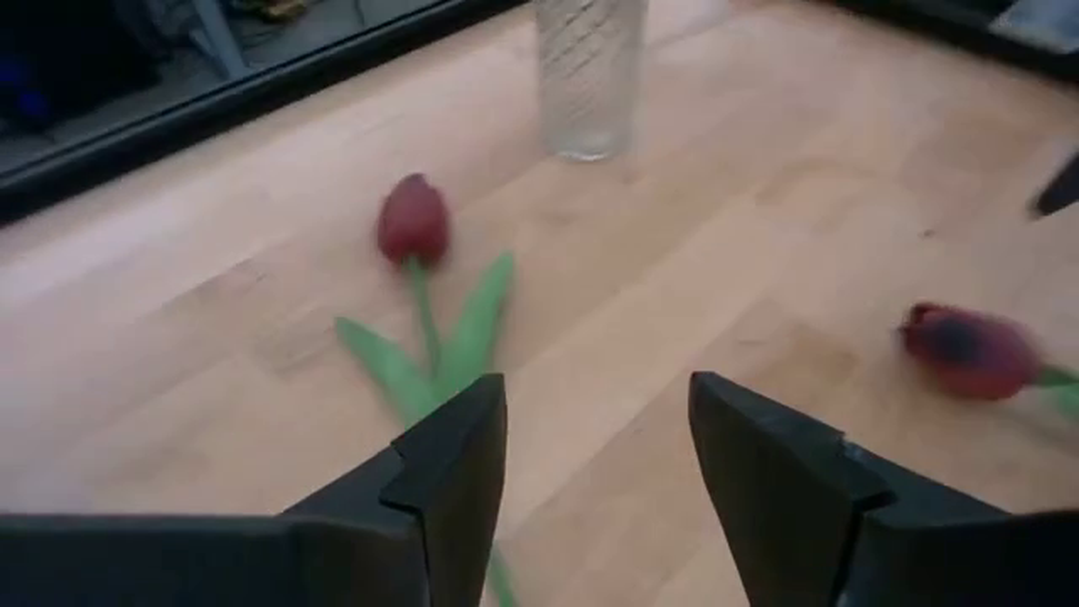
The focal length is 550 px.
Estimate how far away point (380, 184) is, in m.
0.305
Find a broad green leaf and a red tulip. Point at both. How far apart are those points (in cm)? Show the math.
Broad green leaf: pixel (469, 346), depth: about 22.1 cm
Red tulip: pixel (413, 220), depth: about 24.9 cm
Offset in the image plane: about 6.3 cm
Depth offset = 24.9 - 22.1 = 2.8 cm
Straight-line distance = sqrt(offset in the image plane^2 + depth offset^2) = sqrt(6.3^2 + 2.8^2) = 6.9 cm
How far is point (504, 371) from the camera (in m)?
0.229
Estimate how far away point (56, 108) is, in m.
1.812
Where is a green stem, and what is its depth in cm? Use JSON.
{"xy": [417, 277], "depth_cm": 25.6}
